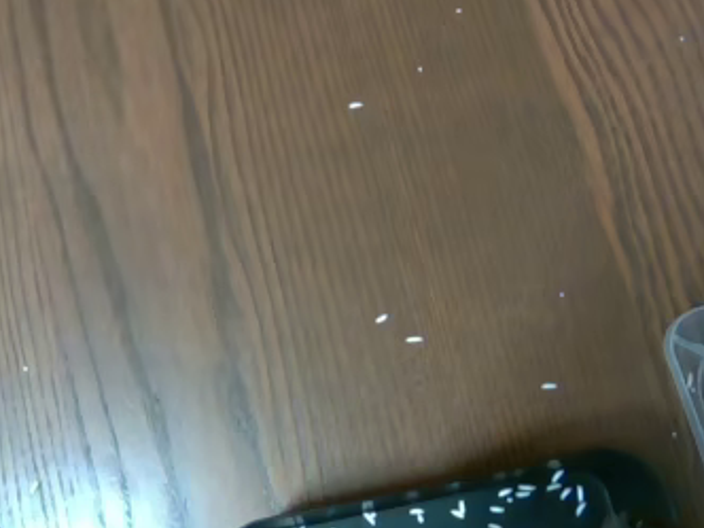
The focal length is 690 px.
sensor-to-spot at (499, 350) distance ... 337 millimetres
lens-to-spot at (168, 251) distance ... 347 millimetres
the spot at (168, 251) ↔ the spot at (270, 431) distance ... 105 millimetres
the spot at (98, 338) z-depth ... 334 millimetres
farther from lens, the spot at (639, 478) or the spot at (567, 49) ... The spot at (567, 49)
